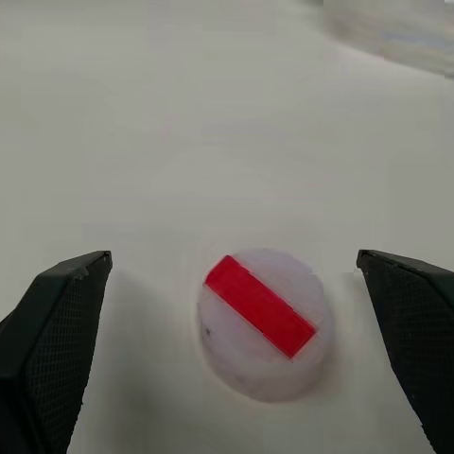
Q1. Looking at the picture, what's the actual width of the cap?
A1. The width of the cap is 37 mm.

Q2. What's the distance from my viewpoint to the cap?
A2. The depth of the cap is 90 mm.

